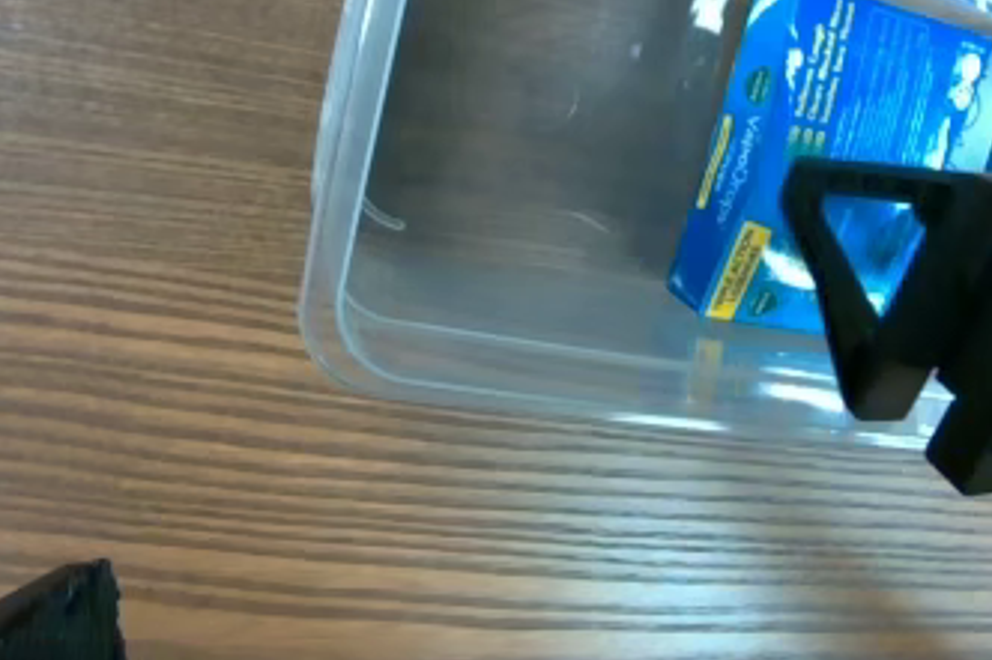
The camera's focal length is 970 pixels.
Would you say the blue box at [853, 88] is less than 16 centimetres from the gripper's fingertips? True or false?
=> false
